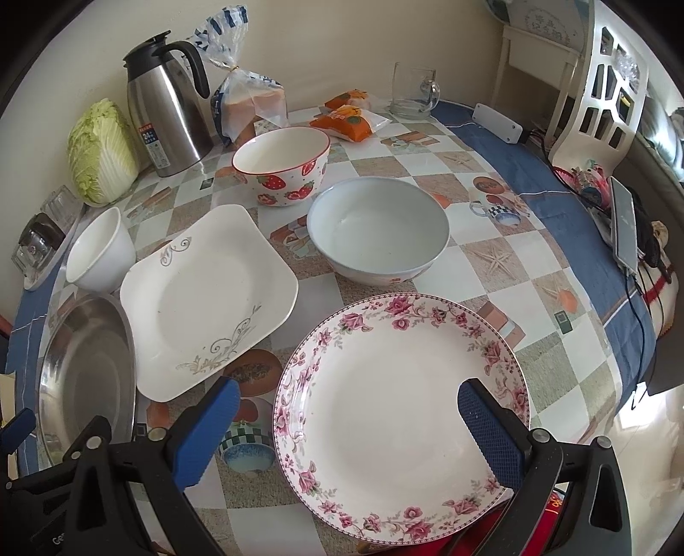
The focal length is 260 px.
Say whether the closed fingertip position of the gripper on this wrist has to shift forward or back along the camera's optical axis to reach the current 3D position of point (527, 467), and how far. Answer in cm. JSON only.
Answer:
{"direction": "back", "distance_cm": 7.8}

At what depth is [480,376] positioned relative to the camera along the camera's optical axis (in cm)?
17.7

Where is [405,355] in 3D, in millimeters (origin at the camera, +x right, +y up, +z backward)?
(45, -41, -195)

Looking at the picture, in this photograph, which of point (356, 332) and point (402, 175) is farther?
point (402, 175)

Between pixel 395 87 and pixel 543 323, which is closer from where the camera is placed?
pixel 543 323

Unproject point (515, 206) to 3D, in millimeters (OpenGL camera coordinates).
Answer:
(224, 126, -280)

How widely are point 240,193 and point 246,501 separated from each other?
1.094ft

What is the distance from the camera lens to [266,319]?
185mm

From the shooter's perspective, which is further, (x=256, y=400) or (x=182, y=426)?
(x=256, y=400)

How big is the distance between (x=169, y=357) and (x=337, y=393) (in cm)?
15.0

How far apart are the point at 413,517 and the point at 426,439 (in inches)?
2.30

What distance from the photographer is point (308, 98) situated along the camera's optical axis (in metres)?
0.429

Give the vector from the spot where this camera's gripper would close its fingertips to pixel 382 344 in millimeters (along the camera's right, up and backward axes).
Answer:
(26, 4, -69)

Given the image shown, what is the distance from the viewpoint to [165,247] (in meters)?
0.229

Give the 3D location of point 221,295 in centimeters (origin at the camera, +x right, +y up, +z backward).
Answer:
(-11.3, 0.6, -21.9)

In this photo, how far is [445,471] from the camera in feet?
0.481

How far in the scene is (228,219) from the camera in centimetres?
23.9

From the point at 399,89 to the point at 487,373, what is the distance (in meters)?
0.502

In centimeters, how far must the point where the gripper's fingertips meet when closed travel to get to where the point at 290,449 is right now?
7.0

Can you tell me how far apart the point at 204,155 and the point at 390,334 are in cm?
44.4

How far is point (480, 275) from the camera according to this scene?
23.0cm

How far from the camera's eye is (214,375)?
0.618ft

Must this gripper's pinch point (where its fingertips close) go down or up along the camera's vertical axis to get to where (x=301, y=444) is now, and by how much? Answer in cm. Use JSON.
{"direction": "down", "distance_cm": 5.8}

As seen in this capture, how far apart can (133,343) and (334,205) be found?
0.219 metres

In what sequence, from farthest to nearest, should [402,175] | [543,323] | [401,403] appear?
[402,175] > [543,323] > [401,403]

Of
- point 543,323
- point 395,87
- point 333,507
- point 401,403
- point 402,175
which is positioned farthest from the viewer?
point 395,87

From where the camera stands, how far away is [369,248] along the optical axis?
0.233 m
